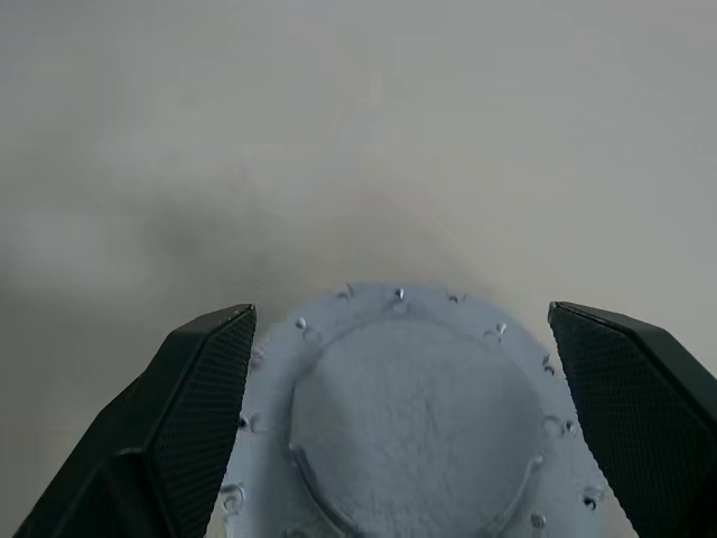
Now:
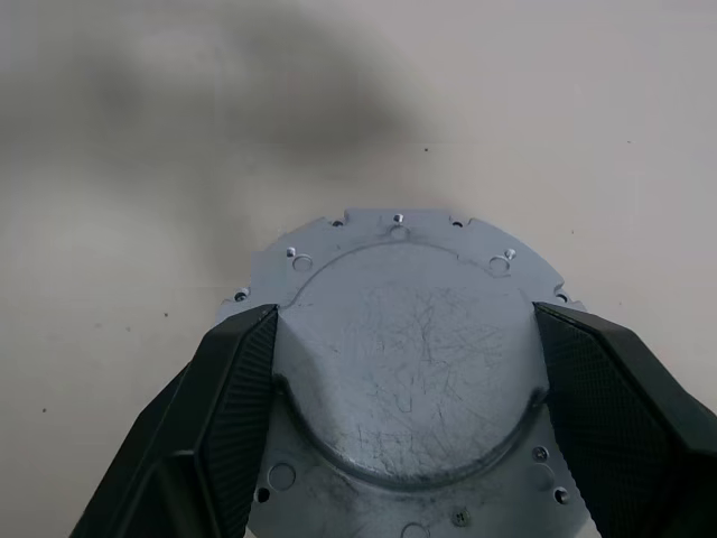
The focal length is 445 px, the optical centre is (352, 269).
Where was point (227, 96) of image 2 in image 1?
[240, 215]
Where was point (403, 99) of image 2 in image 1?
[394, 208]
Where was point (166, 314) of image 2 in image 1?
hidden
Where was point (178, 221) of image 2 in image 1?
hidden
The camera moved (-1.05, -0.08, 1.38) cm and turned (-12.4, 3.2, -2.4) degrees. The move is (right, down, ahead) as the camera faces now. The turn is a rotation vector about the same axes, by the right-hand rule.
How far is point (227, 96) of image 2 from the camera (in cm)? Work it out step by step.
Match in image 1: (240, 215)
Lens distortion: small
Without the rotation = (240, 215) rotated by (12.4, -3.2, 2.4) degrees = (211, 106)
Parallax in x = 211 − 227 = -16 px
Pixels from centre = 211 − 352 = -141 px
Depth = (focal length × move right − pixels from centre × move ahead) / parallax = (445 × (-1.05) − (-141) × 1.38) / (-16) = (-467.25 − (-194.58)) / (-16) = -272.67 / (-16) = 17.0 cm
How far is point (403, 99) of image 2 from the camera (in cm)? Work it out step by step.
Match in image 1: (394, 208)
Lens distortion: small
Without the rotation = (394, 208) rotated by (12.4, -3.2, 2.4) degrees = (375, 107)
Parallax in x = 375 − 403 = -28 px
Pixels from centre = 375 − 352 = 23 px
Depth = (focal length × move right − pixels from centre × move ahead) / parallax = (445 × (-1.05) − 23 × 1.38) / (-28) = (-467.25 − 31.74) / (-28) = -498.99 / (-28) = 17.8 cm
